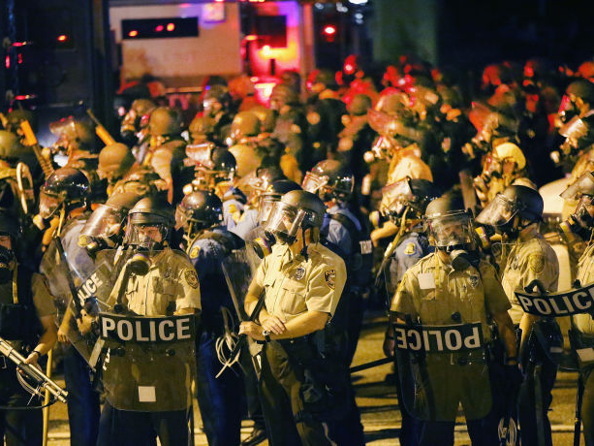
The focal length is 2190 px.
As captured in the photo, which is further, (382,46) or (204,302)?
(382,46)

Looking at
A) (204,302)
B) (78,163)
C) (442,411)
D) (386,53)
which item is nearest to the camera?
(442,411)

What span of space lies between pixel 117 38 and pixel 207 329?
21777mm

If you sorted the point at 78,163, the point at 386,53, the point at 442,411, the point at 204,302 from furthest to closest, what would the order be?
the point at 386,53 → the point at 78,163 → the point at 204,302 → the point at 442,411

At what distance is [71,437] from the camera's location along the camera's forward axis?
14.7 metres

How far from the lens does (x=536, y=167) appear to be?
2697 centimetres

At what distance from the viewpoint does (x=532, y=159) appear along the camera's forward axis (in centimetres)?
2662

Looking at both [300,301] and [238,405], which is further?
[238,405]

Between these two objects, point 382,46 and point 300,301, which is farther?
point 382,46

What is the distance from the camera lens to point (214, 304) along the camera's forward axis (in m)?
14.9

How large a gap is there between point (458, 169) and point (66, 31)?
6408mm

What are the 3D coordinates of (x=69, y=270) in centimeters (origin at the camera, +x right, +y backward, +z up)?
(-145, -1395, -31)

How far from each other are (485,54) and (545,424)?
5154 centimetres

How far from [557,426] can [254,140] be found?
7875 mm

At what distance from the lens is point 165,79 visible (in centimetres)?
3725

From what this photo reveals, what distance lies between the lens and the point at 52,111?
2839 centimetres

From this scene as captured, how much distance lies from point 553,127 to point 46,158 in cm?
772

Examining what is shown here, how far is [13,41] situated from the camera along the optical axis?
27.3 metres

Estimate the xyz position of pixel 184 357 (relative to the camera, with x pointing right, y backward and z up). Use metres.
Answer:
(-0.65, -12.62, -0.77)

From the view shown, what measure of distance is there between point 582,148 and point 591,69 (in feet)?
34.6

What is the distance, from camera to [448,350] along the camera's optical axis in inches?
484

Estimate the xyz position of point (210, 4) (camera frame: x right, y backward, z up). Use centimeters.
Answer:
(-147, -3731, 373)

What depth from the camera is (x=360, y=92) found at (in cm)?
3275
